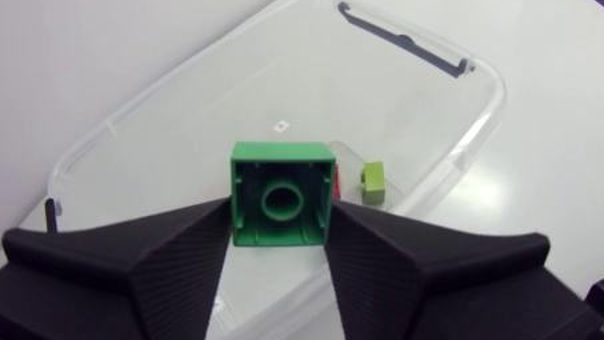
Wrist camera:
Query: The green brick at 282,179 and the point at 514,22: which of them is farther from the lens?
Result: The point at 514,22, by depth.
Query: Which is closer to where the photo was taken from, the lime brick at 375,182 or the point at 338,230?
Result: I'd say the point at 338,230.
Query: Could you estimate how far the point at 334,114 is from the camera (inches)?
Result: Depth: 15.1 in.
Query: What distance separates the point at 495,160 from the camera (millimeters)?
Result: About 302 mm.
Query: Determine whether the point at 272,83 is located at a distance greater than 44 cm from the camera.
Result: No.
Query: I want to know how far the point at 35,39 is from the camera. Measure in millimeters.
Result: 280 mm, roughly.
